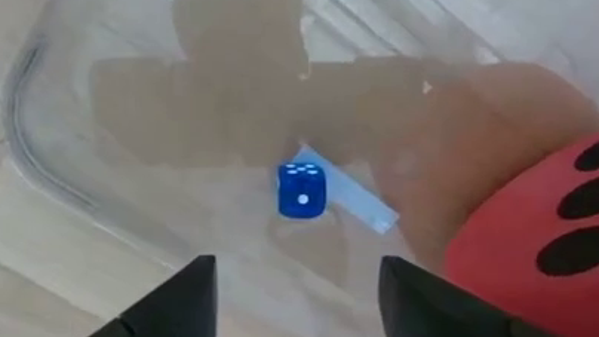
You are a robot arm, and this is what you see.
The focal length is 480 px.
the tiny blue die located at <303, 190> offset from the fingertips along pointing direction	2 in
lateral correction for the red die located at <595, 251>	right
